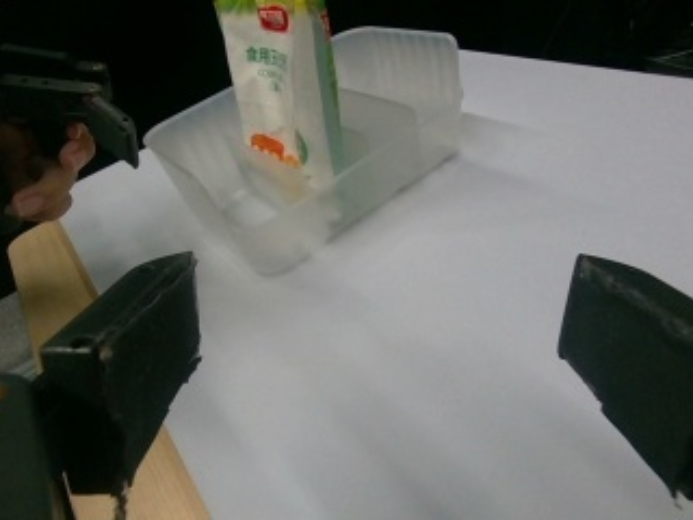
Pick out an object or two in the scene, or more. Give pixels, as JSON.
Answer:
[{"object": "clear plastic tray", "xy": [308, 204]}]

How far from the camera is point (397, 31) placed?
1.366 ft

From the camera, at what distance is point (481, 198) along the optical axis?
1.184 feet

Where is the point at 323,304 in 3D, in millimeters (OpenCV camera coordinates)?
(-15, 30, 314)

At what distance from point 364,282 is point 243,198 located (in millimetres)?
174

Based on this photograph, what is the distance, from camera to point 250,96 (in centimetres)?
37.5

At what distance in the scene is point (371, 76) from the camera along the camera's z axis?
0.459 meters

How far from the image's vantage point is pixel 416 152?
1.227 ft

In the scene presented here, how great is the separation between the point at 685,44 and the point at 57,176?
87.46 inches

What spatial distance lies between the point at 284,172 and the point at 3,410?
1.009 feet

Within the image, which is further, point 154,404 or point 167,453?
point 167,453

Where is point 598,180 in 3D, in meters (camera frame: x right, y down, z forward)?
(0.182, -0.057, 0.344)

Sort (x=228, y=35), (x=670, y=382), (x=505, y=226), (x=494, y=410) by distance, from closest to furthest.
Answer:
1. (x=670, y=382)
2. (x=494, y=410)
3. (x=505, y=226)
4. (x=228, y=35)

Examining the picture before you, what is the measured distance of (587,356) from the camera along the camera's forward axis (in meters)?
0.088

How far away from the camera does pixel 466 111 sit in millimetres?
467

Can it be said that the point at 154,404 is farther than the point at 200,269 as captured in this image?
No

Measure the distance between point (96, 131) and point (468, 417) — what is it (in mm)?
246

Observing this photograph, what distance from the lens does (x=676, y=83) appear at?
0.416 metres
